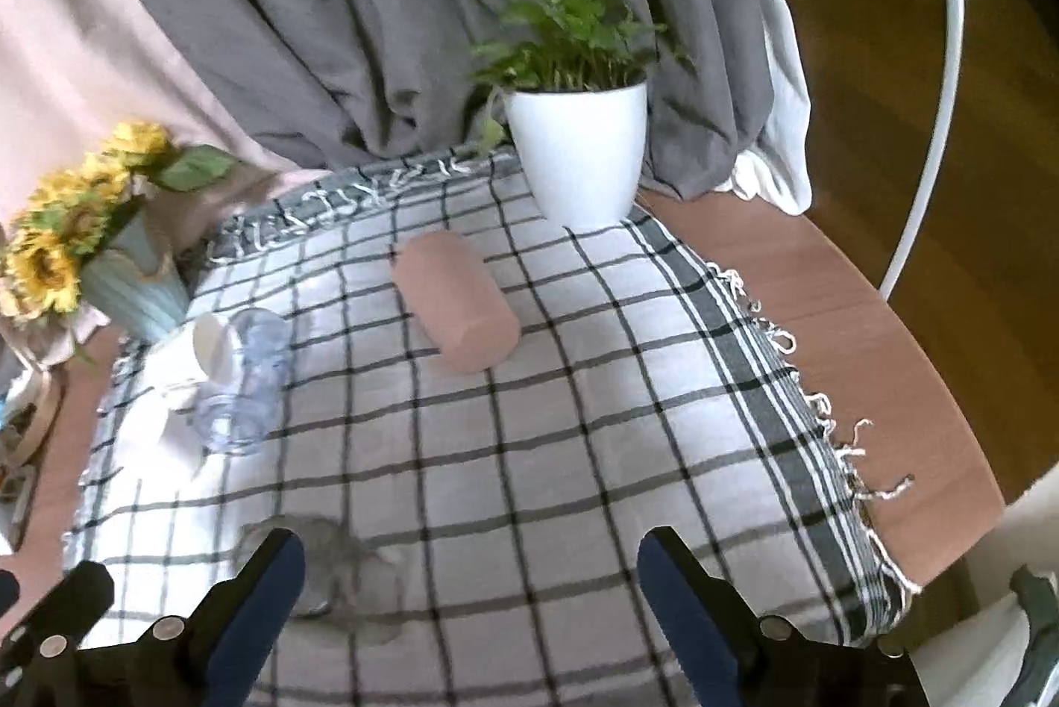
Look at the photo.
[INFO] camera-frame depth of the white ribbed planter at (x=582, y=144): 349mm
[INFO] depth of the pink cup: 335mm
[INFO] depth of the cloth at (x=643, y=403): 307mm
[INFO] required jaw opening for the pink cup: 64mm
